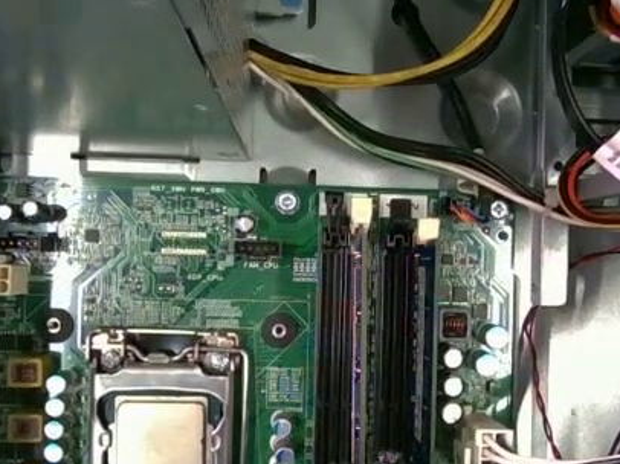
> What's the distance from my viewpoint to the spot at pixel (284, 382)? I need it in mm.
The depth of the spot at pixel (284, 382) is 204 millimeters.
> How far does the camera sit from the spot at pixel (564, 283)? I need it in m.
Looking through the camera, the spot at pixel (564, 283) is about 0.214 meters away.
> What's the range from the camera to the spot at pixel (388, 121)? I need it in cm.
The camera sees the spot at pixel (388, 121) at a depth of 21.9 centimeters.
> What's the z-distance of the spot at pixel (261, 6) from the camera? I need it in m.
Relative to the camera, the spot at pixel (261, 6) sits at a depth of 0.221 meters.
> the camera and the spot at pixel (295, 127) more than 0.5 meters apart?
no
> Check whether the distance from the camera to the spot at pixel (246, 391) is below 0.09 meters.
no
